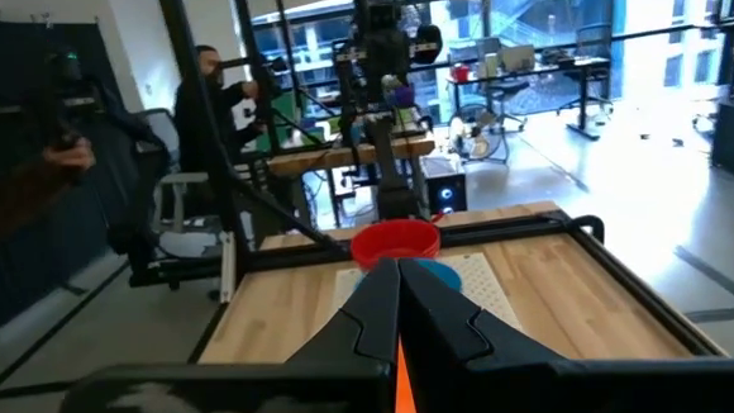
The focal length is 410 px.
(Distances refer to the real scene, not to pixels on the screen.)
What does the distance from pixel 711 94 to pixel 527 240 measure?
5.024 metres

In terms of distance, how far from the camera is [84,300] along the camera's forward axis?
2.674 meters

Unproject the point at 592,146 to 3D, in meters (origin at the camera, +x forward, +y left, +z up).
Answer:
(4.231, -2.328, 0.620)

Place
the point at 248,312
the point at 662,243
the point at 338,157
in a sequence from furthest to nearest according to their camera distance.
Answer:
the point at 662,243 → the point at 338,157 → the point at 248,312

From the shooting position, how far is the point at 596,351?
1.864 feet

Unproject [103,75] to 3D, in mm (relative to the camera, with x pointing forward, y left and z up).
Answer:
(3228, 2081, 1033)

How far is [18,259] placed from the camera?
8.096 feet

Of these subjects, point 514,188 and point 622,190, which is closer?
point 622,190

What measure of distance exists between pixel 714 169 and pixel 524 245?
133.75 inches

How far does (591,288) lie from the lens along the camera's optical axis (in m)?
0.702

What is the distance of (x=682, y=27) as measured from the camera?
4520 mm

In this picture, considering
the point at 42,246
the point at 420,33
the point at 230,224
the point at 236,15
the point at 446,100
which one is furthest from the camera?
the point at 446,100

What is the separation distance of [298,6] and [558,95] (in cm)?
326.6

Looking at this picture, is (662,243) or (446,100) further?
(446,100)

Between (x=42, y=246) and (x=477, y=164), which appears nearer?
(x=42, y=246)

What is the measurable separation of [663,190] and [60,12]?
455.8cm

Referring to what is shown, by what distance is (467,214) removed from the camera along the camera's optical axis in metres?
1.047

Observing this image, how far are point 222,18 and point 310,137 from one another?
2.855m

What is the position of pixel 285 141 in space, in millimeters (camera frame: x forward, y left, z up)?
(2266, 448, 358)

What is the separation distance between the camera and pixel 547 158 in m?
4.067

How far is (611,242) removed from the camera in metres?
2.423

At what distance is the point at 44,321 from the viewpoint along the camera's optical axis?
2506 mm

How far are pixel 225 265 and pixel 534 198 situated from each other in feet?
9.348
